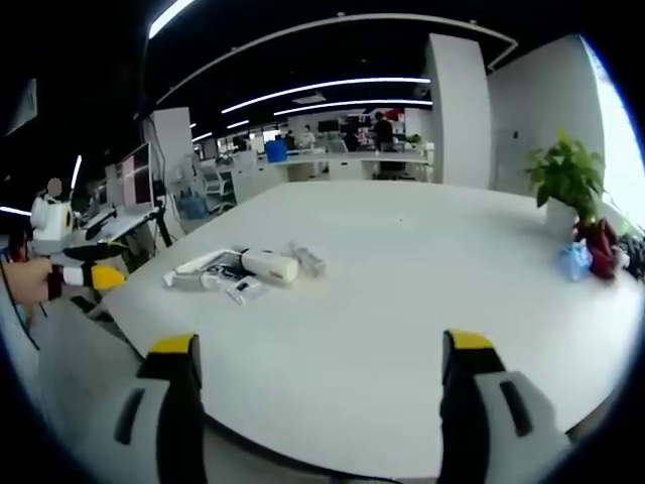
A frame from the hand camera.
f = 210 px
**Depth ordering question: point column 194, row 299 in front of point column 241, row 235 relative to the camera?**
yes

**What's the distance to point column 458, row 289 from the camera position (mm)? Roughly is fine.**
around 301 mm

**At what distance from the camera does point column 499, row 233 appear (mm)? Roughly is fine.**
around 450 mm

**Is point column 226, row 382 farther from the camera than point column 495, row 186, or is it the other way around?**
point column 495, row 186

**what depth is point column 310, row 156 at
(in mm) Roughly is fine.**
around 2973 mm

**Roughly how far is point column 499, row 233 from point column 241, row 235 in the actual scene (mm)? Roughly is fine.**
around 772 mm

**Point column 194, row 299 from point column 310, row 156, distance (mm)? Roughly is fine.**
around 2961 mm

